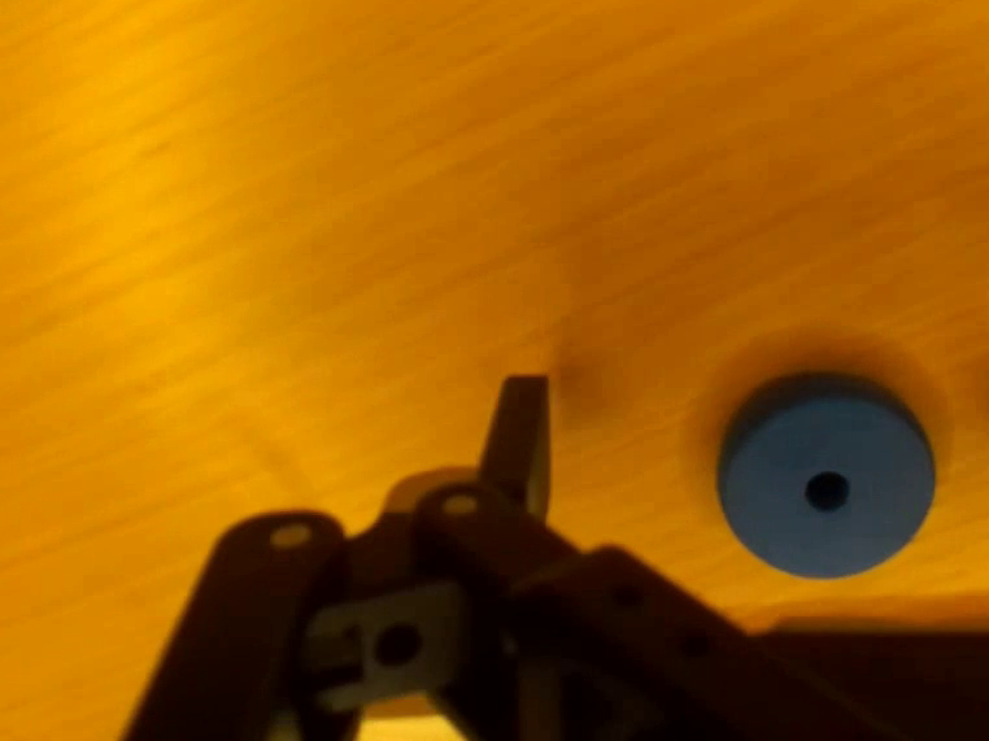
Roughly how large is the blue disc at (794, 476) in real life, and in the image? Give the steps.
Real size: about 3.8 cm
Opposite edges: (718, 476), (933, 476)
Apparent size = 933 - 718 = 215 px
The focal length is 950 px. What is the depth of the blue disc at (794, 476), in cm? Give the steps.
Depth = focal length * real size / apparent size = 950 * 3.8 / 215 = 16.8 cm
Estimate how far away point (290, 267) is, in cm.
16.8
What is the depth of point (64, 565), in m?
0.190
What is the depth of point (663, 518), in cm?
18.4
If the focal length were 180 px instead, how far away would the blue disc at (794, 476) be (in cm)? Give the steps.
Depth = focal length * real size / apparent size = 180 * 3.8 / 215 = 3.2 cm
